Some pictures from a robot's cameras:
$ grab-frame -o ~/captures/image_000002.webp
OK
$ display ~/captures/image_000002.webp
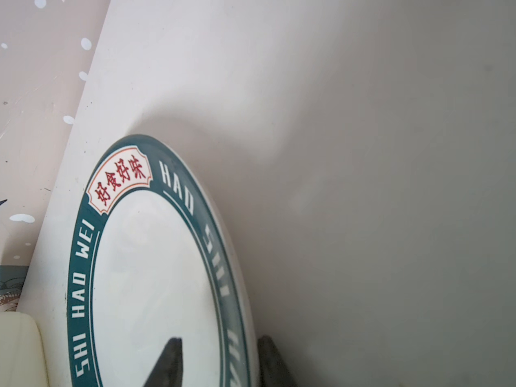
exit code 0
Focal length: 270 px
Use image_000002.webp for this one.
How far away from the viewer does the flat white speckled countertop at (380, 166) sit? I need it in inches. 3.1
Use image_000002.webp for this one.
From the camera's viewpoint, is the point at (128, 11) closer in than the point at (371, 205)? no
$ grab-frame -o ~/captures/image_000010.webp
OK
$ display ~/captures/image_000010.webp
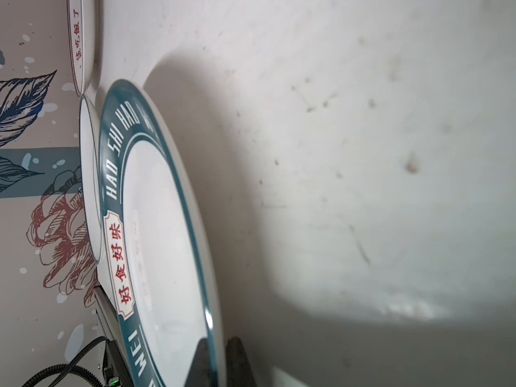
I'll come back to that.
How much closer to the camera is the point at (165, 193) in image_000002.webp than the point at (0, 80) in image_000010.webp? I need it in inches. 12.1
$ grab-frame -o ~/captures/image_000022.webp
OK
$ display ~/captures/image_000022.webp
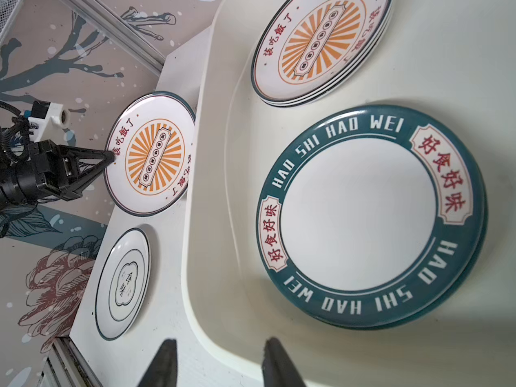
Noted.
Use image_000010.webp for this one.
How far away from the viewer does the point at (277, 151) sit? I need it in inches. 2.8
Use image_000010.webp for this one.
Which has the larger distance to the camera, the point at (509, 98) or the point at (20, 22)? point at (20, 22)
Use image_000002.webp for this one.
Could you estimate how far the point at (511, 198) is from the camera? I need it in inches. 2.5
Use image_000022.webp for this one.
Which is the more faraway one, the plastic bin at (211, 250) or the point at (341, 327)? plastic bin at (211, 250)
